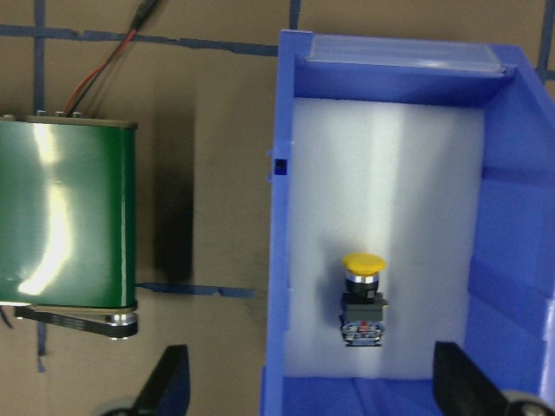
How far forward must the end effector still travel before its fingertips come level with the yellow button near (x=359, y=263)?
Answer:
Roughly 7.9 in.
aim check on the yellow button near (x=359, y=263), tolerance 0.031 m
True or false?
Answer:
False.
